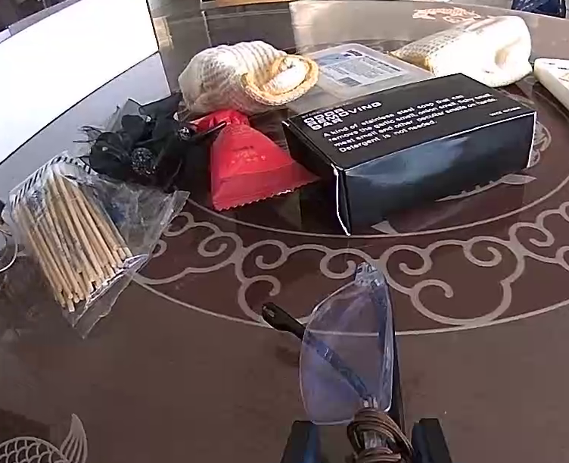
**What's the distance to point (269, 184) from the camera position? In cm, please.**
18.3 centimetres

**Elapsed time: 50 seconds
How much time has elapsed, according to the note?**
The note says 50 seconds have elapsed.

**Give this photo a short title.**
Small items on a patterned table

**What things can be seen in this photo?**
There is a pair of glasses, a black box, a red packet, a clear bag of thin wooden sticks, a black frilly item, some knitted cream items and a clear plastic case.

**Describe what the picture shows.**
A gripper holds or reaches for a pair of glasses over a dark table with a swirling pattern, with a box, packets and other small items behind.

